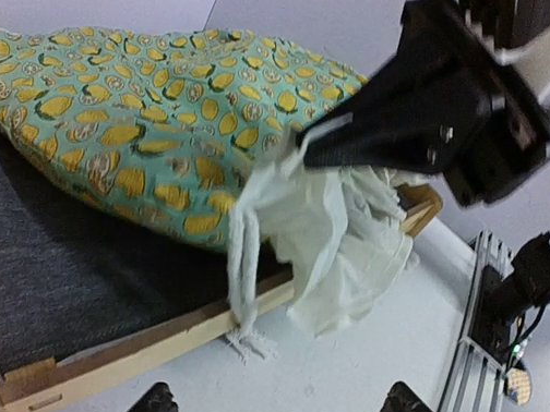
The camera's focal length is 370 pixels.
Is the distance from the camera to the rail near <164, 342> greater than the distance to pixel <372, 237>?
No
Is the distance from the camera to pixel <476, 230> greater than the distance to pixel <57, 87>?
Yes
Is the distance from the camera to pixel <94, 194> greater than the distance to pixel <141, 7>?
No
Is the distance from the camera to pixel <481, 152> greater than the distance to pixel <348, 22>?
No
Estimate the real-world distance between pixel <348, 22> and the rail near <164, 342>. Give it in centimetres.
About 63.1 centimeters
